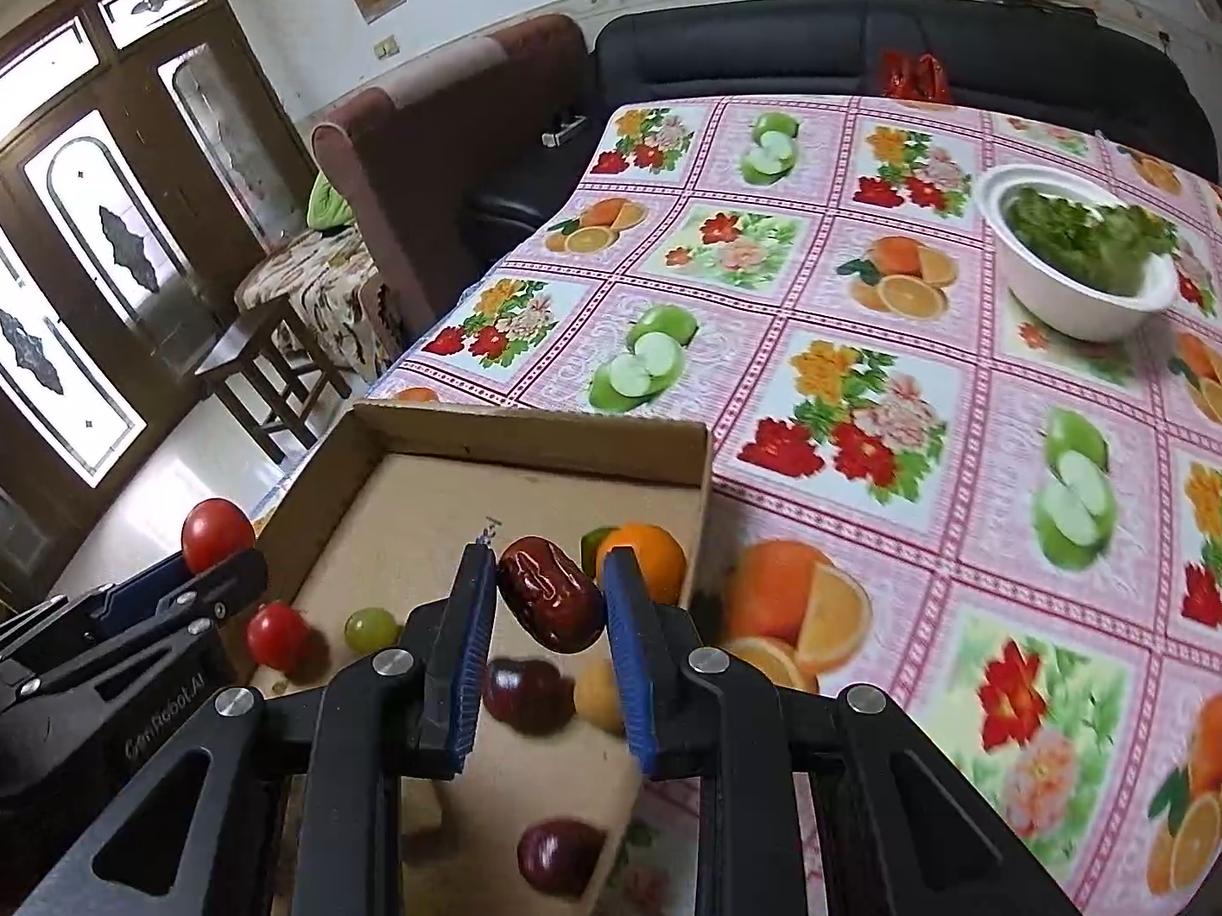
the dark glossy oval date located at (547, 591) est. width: 20 millimeters
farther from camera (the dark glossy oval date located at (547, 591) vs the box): the box
